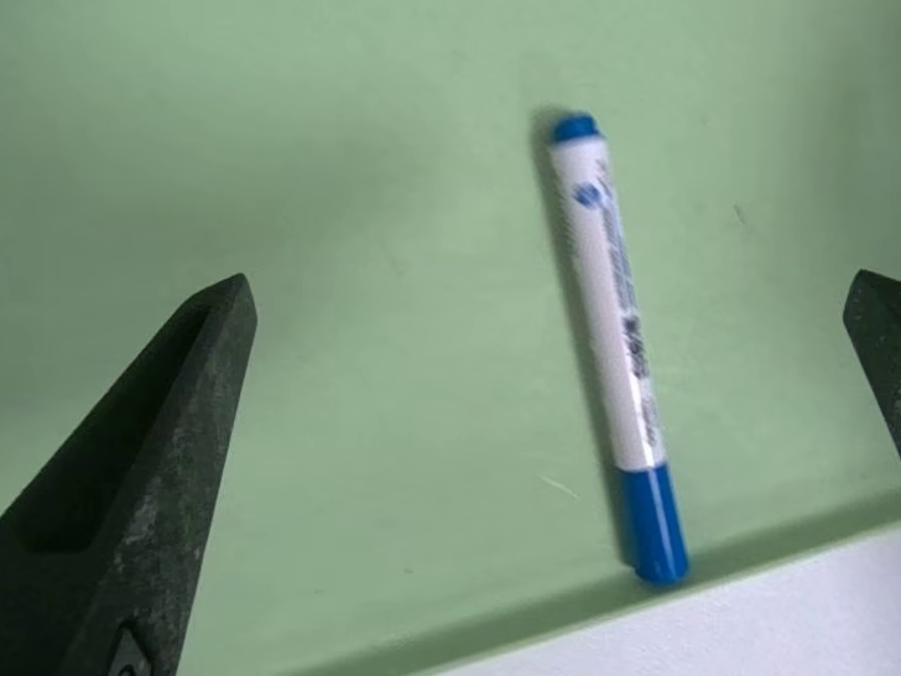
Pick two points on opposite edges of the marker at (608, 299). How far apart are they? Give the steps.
Real size ≈ 14.6 cm
Edge pixels: (570, 114), (667, 583)
Apparent size = √((667 − 570)² + (583 − 114)²) = 479 px
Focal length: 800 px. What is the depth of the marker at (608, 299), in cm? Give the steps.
Depth = focal length × real size ÷ apparent size = 800 × 14.6 ÷ 479 = 24.4 cm
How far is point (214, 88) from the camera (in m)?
0.224
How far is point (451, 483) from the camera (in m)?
0.249
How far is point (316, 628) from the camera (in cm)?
24.5
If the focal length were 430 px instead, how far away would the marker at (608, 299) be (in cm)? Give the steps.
Depth = focal length × real size ÷ apparent size = 430 × 14.6 ÷ 479 = 13.1 cm
